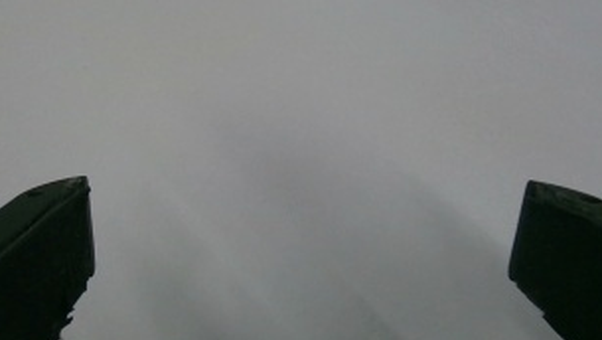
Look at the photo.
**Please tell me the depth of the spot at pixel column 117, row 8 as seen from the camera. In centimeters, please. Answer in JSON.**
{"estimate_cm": 22.0}

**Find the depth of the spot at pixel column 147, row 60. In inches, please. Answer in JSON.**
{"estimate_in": 7.7}

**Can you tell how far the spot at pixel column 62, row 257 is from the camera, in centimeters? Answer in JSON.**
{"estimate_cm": 7.3}

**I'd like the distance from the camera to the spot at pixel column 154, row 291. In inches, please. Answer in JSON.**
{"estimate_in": 5.2}

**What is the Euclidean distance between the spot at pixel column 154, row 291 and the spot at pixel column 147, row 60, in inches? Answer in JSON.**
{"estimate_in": 4.5}

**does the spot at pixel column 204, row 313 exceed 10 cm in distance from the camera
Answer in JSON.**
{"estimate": true}

